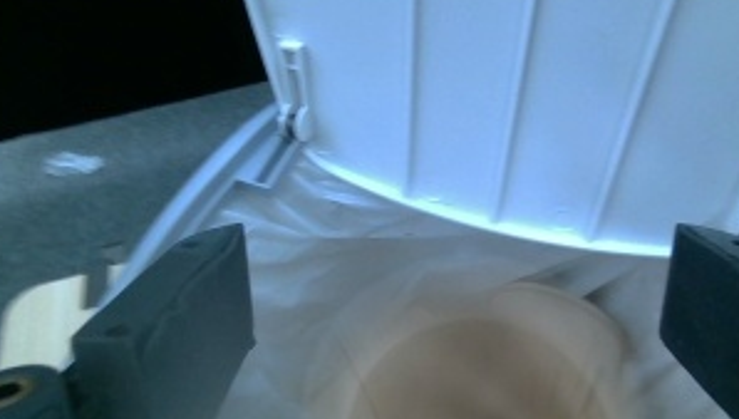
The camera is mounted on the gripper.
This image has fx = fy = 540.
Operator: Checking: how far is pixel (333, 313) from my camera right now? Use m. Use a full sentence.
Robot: From the viewpoint of this photo, pixel (333, 313) is 0.264m away.
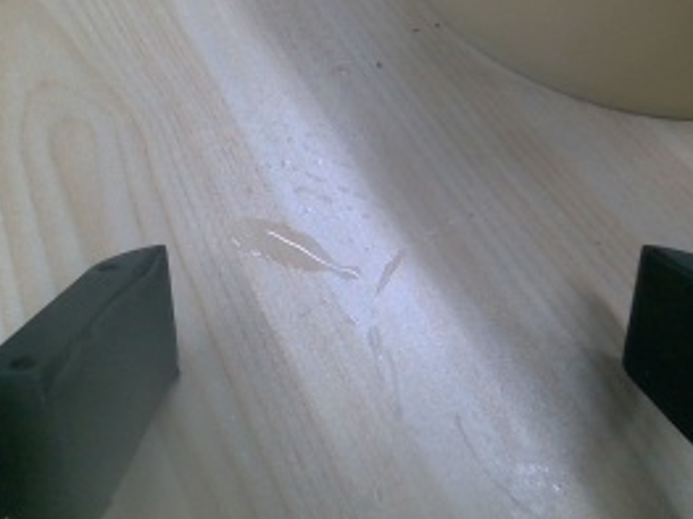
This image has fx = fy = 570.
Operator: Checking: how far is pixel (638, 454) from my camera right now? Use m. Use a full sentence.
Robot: From the viewpoint of this photo, pixel (638, 454) is 0.095m away.
